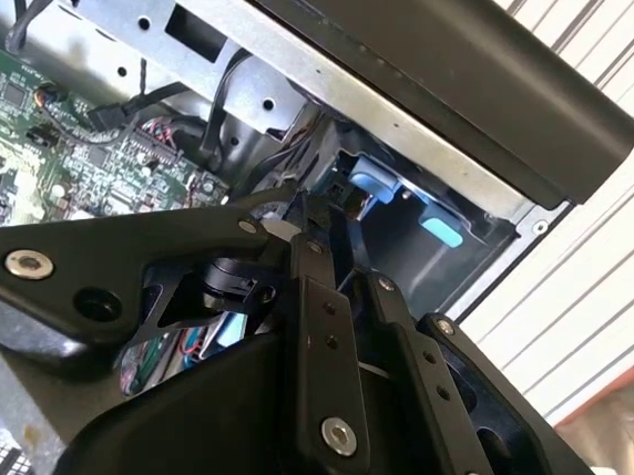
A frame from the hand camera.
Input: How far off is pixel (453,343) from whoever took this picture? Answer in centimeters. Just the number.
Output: 11.0
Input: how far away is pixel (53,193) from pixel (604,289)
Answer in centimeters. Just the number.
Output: 42.5
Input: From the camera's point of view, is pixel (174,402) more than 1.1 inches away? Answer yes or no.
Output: yes
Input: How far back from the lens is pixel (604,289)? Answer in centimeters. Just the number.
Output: 35.7
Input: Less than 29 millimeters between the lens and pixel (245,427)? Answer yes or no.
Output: no
